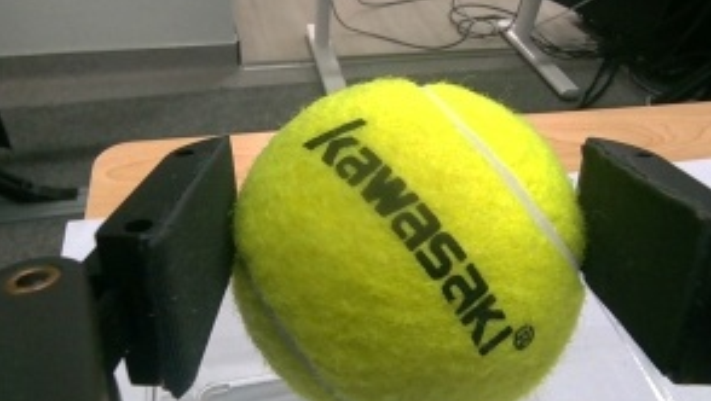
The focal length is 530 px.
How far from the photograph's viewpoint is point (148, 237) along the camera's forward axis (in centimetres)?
7.5

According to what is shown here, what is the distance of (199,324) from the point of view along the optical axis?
89 mm

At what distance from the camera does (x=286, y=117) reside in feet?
5.033

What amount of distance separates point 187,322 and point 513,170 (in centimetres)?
6.1

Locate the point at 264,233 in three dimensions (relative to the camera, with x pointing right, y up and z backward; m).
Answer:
(-0.016, -0.006, -0.095)

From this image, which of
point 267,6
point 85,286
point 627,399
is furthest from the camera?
point 267,6

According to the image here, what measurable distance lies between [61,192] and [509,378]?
1.269 meters

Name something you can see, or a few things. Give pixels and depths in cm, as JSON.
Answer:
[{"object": "ball", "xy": [409, 250], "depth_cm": 8.5}]

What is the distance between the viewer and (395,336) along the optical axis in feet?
0.280

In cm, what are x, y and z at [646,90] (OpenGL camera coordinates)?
(102.9, 38.8, -182.5)

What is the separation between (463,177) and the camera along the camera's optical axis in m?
0.087

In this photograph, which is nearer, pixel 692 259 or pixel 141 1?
pixel 692 259

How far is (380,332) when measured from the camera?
8.6 cm

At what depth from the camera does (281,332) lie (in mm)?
96

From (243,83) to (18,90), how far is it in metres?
0.607

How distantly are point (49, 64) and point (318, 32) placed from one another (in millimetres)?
784

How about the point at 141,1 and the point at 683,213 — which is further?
the point at 141,1

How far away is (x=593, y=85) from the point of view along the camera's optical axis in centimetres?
179.1
